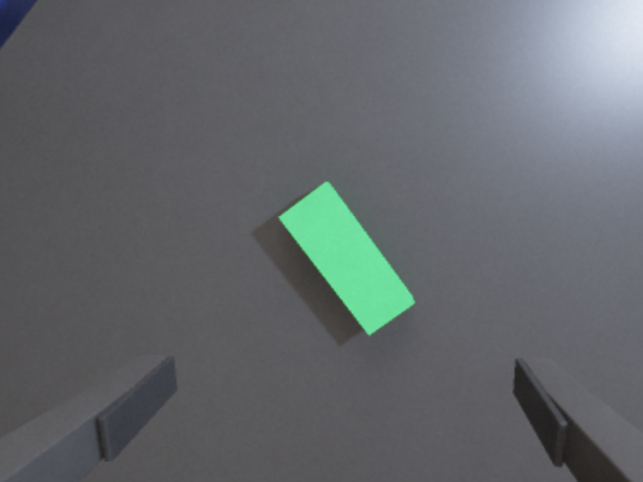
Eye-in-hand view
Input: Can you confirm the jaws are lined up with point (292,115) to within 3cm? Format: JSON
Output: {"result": false}
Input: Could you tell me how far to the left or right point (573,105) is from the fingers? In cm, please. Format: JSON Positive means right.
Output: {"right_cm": 10.5}
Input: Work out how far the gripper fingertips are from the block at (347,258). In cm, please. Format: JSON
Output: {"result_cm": 12.0}
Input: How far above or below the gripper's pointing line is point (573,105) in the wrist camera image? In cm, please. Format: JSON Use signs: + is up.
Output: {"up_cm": 8.1}
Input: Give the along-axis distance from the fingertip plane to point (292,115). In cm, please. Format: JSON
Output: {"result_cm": 13.5}
